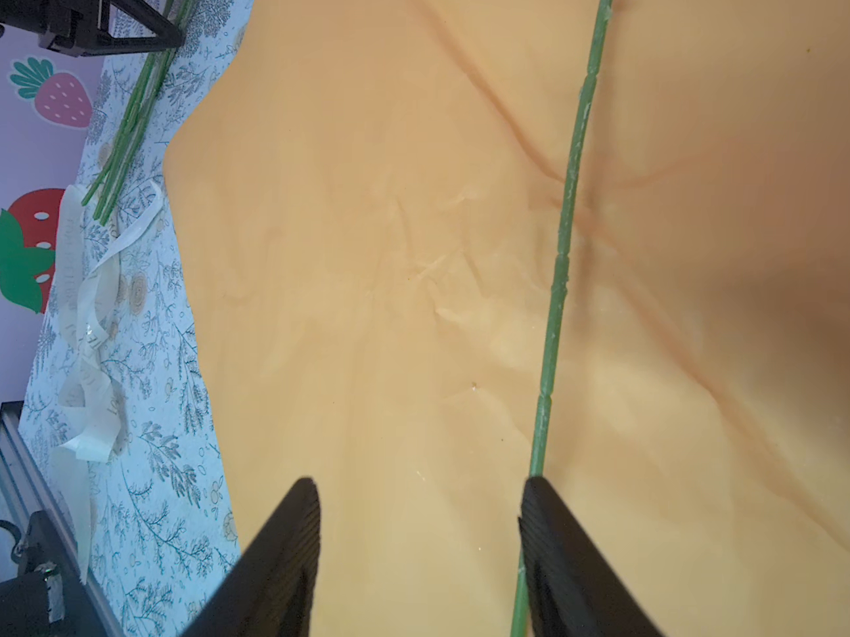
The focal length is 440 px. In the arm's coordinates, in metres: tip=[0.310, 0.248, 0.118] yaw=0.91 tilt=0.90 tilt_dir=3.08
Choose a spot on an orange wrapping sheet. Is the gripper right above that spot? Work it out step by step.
Orange wrapping sheet: at (802, 464)
Going straight down, the gripper lands at: (565, 442)
Gap right in the image: about 0.073 m
Gap up in the image: about -0.001 m
Image right, in the arm's axes = (cos(yaw), sin(yaw)) = (cos(0.91), sin(0.91)) = (0.614, 0.790)
Image up, in the arm's axes = (-sin(yaw), cos(yaw)) = (-0.790, 0.614)
Move = gap right * image right + gap up * image up = 0.073 * (0.614, 0.790) + (-0.001) * (-0.790, 0.614) = (0.046, 0.057) m
Target = tip + move = (0.310, 0.248) + (0.046, 0.057) = (0.356, 0.305) m
Length of the move = sqrt(0.046^2 + 0.057^2) = 0.073 m
Lined up (within 0.02 m)? 0.073 >= 0.02, so no
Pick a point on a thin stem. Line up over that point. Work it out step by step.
Thin stem: at (561, 291)
Going straight down, the gripper lands at: (565, 442)
Gap right in the image: about 0.005 m
Gap up in the image: about 0.055 m
Image right, in the arm's axes = (cos(yaw), sin(yaw)) = (cos(0.91), sin(0.91)) = (0.614, 0.790)
Image up, in the arm's axes = (-sin(yaw), cos(yaw)) = (-0.790, 0.614)
Move = gap right * image right + gap up * image up = 0.005 * (0.614, 0.790) + 0.055 * (-0.790, 0.614) = (-0.040, 0.038) m
Target = tip + move = (0.310, 0.248) + (-0.040, 0.038) = (0.270, 0.286) m
Length of the move = sqrt((-0.040)^2 + 0.038^2) = 0.055 m
Lined up before moving (within 0.02 m)? 0.055 >= 0.02, so no
